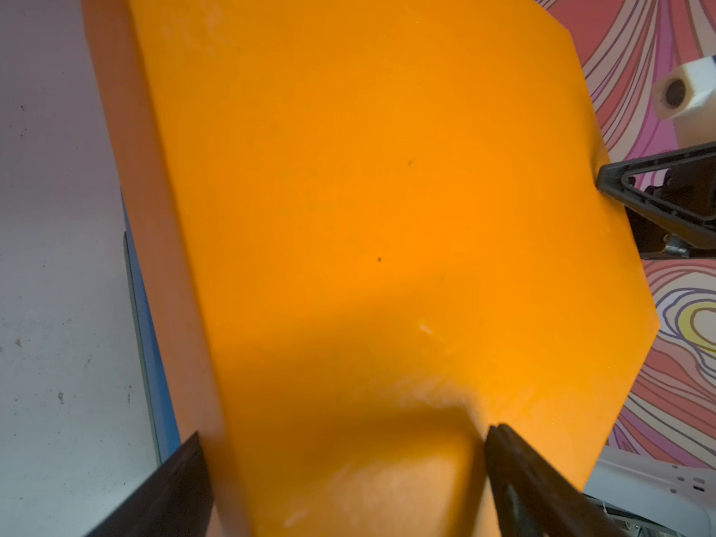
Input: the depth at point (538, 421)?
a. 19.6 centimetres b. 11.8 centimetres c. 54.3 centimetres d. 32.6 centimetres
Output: b
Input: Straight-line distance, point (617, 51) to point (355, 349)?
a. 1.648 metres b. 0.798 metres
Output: b
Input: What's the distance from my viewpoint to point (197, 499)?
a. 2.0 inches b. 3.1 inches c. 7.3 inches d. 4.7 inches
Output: b
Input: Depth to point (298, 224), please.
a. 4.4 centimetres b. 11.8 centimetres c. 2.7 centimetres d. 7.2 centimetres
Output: d
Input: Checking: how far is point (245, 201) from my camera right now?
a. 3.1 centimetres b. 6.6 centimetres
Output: b
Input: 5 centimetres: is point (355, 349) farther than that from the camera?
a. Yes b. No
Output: a
